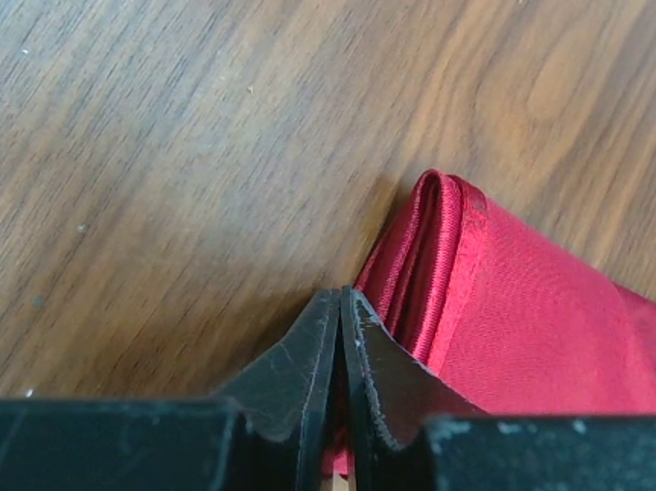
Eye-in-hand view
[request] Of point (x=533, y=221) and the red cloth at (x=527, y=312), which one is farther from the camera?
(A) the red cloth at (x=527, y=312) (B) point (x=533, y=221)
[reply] B
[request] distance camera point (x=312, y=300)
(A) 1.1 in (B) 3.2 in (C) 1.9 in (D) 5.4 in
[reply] D
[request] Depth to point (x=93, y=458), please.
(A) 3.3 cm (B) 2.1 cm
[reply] A
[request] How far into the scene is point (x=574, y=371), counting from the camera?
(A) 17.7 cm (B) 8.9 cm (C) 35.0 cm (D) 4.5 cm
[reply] A
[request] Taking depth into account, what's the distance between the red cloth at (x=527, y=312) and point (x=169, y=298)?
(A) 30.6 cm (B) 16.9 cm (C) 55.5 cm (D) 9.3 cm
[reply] D
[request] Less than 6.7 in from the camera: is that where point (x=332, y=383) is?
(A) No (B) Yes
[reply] B
